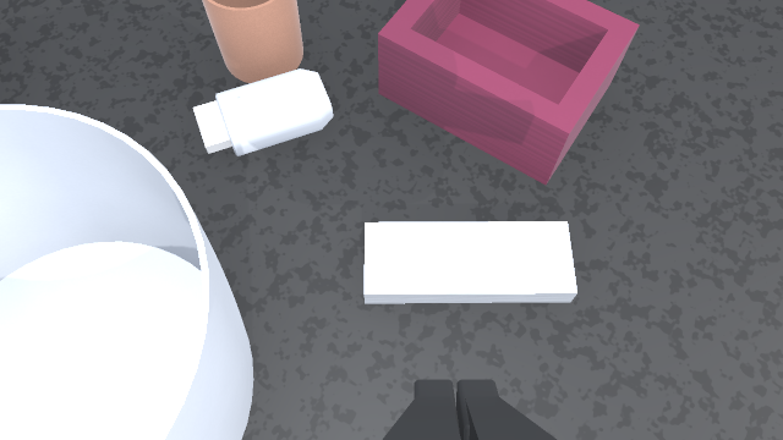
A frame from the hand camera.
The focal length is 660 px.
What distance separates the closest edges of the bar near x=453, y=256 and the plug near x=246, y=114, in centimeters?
Approximately 4.7 cm.

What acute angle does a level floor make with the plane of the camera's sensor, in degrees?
Approximately 26 deg.

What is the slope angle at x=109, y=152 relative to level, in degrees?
Approximately 89 deg.

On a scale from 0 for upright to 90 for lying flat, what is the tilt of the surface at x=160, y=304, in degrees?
Approximately 90 deg.

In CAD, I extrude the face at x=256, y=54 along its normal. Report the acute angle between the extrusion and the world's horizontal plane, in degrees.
Approximately 1 deg.

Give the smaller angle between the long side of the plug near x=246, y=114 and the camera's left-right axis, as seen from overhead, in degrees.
Approximately 21 deg.

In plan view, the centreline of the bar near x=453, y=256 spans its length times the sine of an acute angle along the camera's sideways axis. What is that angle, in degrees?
Approximately 88 deg.

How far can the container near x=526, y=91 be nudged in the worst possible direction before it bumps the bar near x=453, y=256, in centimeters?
Approximately 2.0 cm.

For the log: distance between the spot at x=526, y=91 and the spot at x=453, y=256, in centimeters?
Approximately 6.3 cm.

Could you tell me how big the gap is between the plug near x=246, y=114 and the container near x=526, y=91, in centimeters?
Approximately 2.2 cm.

